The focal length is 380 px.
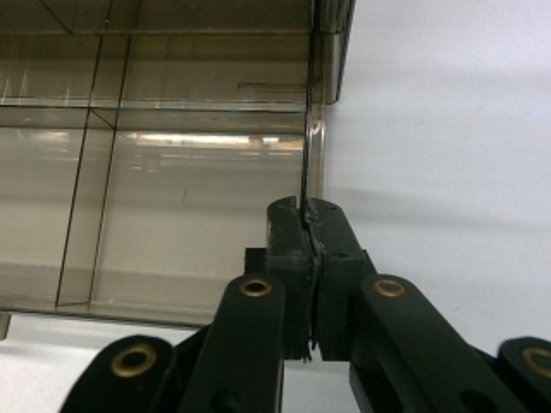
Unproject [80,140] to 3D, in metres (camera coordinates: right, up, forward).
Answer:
(-0.076, 0.026, 0.143)

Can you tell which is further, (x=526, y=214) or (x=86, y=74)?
(x=86, y=74)

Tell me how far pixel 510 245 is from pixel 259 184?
8.6cm

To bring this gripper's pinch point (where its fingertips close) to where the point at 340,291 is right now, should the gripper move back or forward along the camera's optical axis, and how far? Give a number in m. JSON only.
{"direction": "back", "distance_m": 0.040}

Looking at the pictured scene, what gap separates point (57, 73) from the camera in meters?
0.15

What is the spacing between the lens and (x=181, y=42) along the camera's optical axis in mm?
146

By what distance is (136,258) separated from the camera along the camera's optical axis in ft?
0.43

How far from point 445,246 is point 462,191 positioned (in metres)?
0.02

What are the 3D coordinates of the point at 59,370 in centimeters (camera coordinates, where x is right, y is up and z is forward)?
(-7.4, -5.7, 12.7)

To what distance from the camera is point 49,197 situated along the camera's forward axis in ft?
0.46

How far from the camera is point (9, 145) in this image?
5.72 inches

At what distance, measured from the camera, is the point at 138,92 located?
0.473 feet

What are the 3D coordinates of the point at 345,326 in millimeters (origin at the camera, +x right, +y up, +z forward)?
(14, -23, 73)

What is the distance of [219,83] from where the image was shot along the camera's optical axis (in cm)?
14.2

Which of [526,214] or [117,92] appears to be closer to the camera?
[526,214]

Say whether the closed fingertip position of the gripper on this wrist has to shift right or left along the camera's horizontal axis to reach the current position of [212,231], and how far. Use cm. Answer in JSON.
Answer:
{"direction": "left", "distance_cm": 2.9}

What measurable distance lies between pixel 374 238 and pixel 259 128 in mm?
57

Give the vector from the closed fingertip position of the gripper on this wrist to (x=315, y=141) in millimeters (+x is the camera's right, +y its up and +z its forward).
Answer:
(7, 30, 22)

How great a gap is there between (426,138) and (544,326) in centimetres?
7.1

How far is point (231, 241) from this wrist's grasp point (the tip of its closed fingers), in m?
0.03

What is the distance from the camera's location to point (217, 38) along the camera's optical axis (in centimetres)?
14.5

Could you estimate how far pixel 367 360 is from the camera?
6.9 cm

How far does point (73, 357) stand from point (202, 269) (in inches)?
2.12

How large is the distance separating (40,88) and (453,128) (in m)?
0.16
